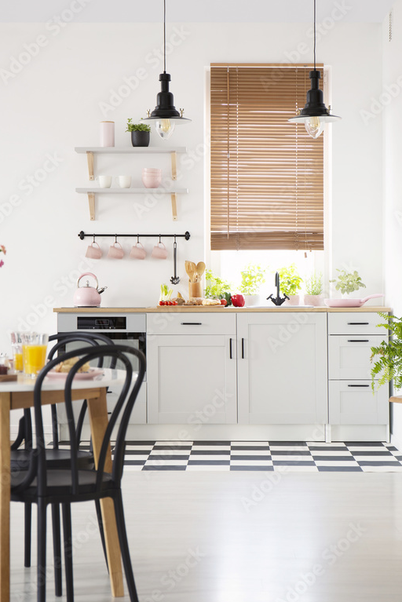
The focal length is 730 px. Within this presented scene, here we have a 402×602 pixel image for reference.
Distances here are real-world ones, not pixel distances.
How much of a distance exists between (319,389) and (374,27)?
2.73m

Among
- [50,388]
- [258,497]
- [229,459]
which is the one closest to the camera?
[50,388]

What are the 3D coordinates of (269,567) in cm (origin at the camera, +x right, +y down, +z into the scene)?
(26, 102, 274)

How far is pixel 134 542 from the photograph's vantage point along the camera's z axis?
304 cm

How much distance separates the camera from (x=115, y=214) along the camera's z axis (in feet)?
18.3

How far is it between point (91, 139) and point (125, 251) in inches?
34.6

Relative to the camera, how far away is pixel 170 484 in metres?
3.99

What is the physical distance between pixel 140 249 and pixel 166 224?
29 centimetres

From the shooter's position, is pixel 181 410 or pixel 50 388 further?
pixel 181 410

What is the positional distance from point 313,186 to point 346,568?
349cm

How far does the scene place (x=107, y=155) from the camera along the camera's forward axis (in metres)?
5.58

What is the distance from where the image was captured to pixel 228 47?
5.57 metres

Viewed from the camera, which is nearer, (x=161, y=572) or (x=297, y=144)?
(x=161, y=572)

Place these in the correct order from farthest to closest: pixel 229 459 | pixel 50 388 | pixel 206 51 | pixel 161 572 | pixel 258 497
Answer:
pixel 206 51 > pixel 229 459 > pixel 258 497 > pixel 161 572 > pixel 50 388

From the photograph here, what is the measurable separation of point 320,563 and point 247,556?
291 mm

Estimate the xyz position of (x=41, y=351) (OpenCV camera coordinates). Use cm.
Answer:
(-58, 18, 264)

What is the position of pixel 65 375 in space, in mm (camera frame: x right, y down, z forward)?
(-449, 248, 2422)

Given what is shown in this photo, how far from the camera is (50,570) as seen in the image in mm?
2703

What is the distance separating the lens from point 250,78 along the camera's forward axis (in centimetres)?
560

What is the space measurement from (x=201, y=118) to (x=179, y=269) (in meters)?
1.15

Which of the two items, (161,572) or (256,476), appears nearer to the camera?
(161,572)

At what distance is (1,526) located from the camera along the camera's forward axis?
2158mm

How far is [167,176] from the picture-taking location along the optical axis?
18.3 ft
